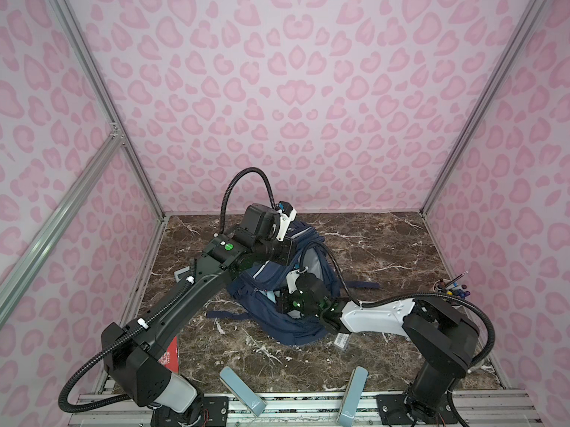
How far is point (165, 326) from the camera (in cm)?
43.5
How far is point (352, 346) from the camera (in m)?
0.86
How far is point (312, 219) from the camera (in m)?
1.21
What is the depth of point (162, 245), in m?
1.13
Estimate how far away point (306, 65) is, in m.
0.83
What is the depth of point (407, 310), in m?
0.51
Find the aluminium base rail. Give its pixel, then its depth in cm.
(314, 419), 73.6 cm
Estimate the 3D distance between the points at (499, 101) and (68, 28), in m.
1.24
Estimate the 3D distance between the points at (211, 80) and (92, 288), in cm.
73.6
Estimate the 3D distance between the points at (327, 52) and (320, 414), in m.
1.02
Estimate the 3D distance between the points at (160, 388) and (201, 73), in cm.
84.1
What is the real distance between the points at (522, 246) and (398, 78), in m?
0.62
